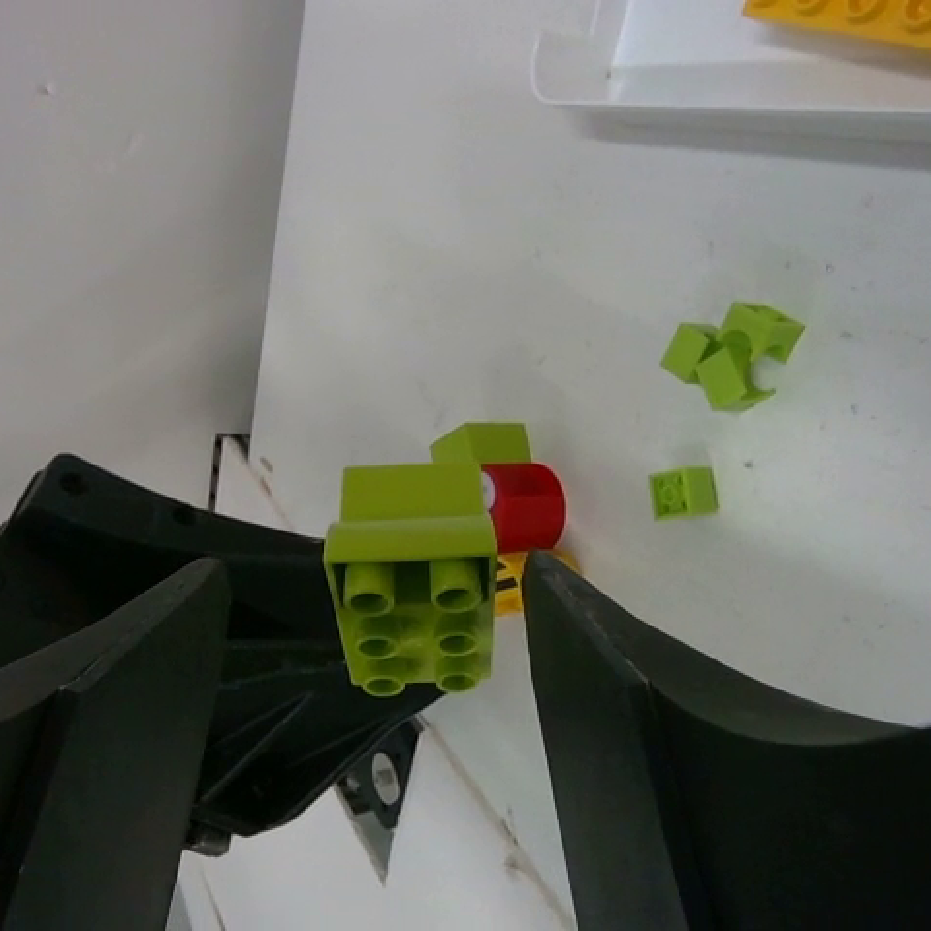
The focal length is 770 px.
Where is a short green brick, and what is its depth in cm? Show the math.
Position in the image: (683, 493)
Endpoints: (652, 496), (714, 489)
Span in the image = sqrt((714 - 652)^2 + (496 - 489)^2) = 62 px
True span: about 2.0 cm
Depth = focal length * true span / span in the image = 770 * 2.0 / 62 = 24.8 cm
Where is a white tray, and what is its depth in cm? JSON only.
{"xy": [658, 63], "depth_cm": 26.7}
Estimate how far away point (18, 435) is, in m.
0.659
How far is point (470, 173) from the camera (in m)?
0.374
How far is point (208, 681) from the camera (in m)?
0.134
